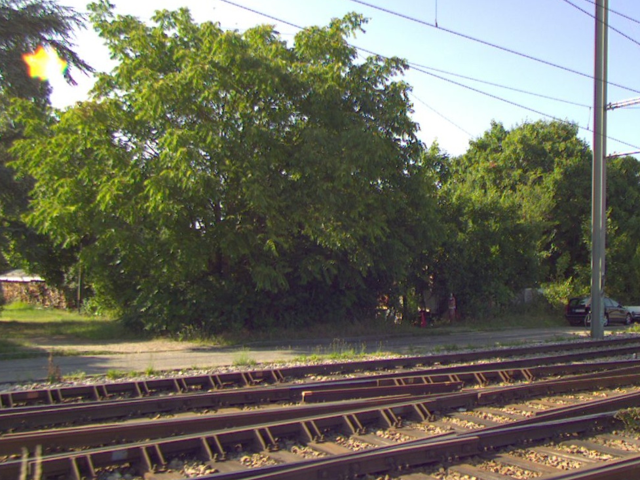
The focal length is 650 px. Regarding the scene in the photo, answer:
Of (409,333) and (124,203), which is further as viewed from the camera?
(409,333)

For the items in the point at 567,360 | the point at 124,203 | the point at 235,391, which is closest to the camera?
the point at 235,391

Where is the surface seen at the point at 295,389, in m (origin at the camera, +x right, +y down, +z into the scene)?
(-0.35, 2.09, 9.28)

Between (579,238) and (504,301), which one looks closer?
(504,301)

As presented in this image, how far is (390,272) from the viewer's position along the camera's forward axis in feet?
71.4

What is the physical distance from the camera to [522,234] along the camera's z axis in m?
32.4

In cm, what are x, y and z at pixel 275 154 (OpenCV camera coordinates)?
(-126, -234, 1887)

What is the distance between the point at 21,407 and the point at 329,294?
1605 centimetres

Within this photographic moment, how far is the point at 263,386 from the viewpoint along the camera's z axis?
29.6ft

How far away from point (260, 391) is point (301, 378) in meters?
2.04

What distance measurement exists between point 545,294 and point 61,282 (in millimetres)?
29678

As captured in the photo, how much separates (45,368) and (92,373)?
1.39 m

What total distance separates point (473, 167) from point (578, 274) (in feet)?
33.1

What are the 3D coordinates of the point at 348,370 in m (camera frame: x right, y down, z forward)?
(0.55, 2.34, 12.01)

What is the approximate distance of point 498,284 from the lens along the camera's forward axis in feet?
99.4

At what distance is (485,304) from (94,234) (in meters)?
18.2

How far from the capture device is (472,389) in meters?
9.09

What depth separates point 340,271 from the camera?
21.4m

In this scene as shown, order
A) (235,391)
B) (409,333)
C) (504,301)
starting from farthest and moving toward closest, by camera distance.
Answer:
(504,301) → (409,333) → (235,391)

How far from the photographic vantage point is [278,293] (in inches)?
811

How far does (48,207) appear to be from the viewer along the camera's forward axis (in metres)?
18.5

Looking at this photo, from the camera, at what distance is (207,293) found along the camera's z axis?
19.8 m
